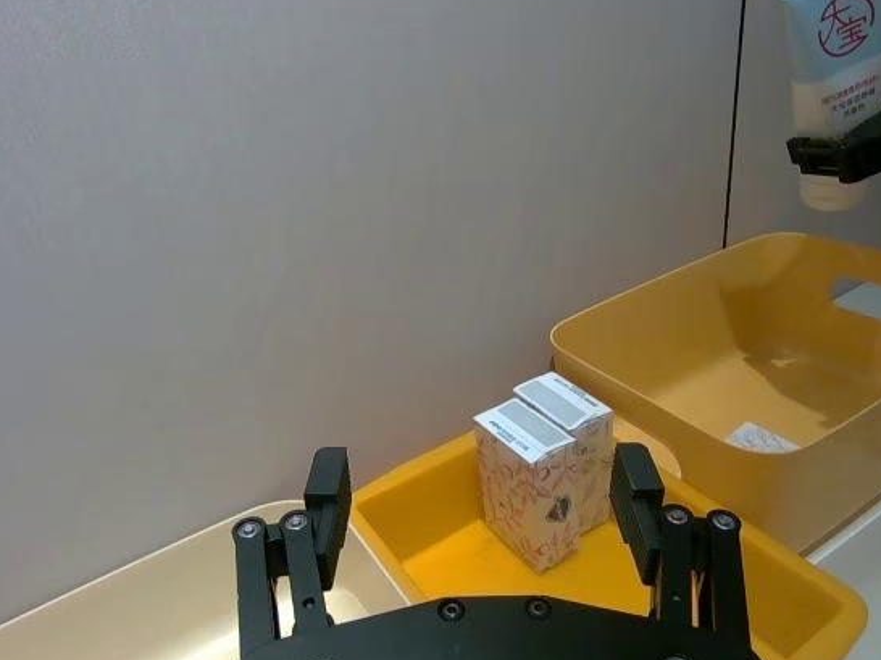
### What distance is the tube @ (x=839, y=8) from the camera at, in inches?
Approx. 15.6 in

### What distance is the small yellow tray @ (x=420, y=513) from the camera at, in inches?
Approx. 17.2 in

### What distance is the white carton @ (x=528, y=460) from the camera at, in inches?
Approx. 14.7 in

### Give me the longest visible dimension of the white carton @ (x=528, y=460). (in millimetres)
Approx. 111 mm

